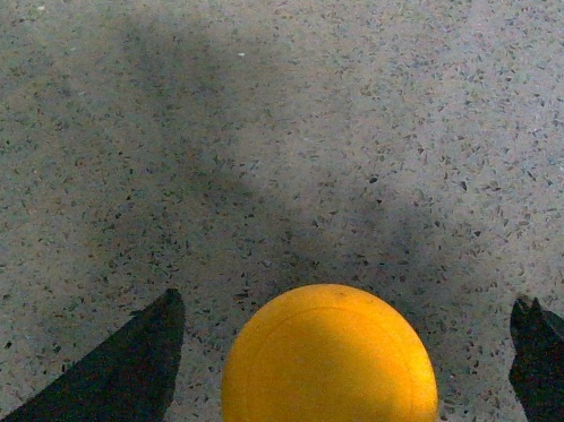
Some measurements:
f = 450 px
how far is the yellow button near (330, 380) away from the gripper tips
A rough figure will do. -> About 1 inch.
